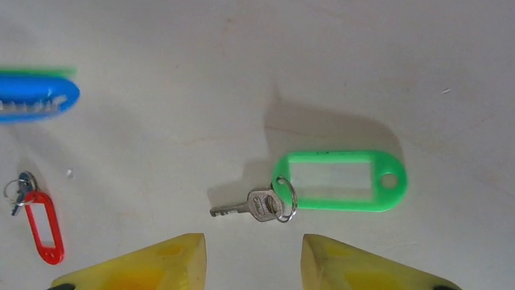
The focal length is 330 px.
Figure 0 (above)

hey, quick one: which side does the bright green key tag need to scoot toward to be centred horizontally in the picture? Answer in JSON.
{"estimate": "left"}
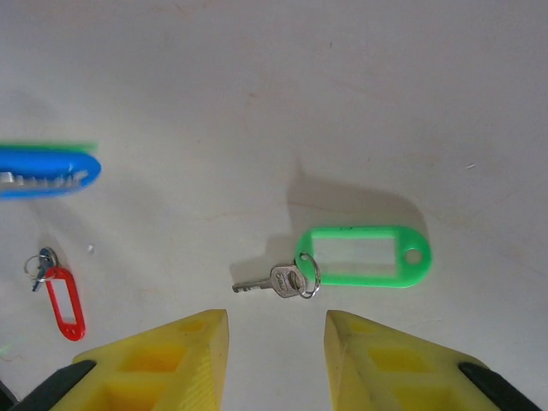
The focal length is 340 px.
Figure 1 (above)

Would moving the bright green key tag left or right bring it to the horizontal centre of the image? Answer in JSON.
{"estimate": "left"}
